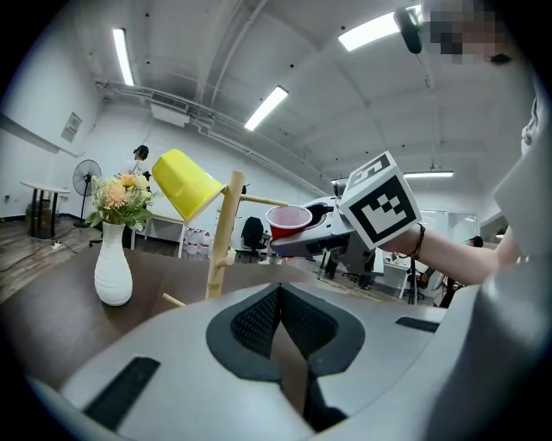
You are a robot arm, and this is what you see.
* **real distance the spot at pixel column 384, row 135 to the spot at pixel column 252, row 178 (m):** 3.65
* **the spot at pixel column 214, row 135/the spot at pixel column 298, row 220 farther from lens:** spot at pixel column 214, row 135
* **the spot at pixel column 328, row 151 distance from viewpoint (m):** 3.70
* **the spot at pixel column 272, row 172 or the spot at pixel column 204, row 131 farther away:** spot at pixel column 272, row 172
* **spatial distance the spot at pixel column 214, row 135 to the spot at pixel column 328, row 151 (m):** 3.28
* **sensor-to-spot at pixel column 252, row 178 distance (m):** 3.61
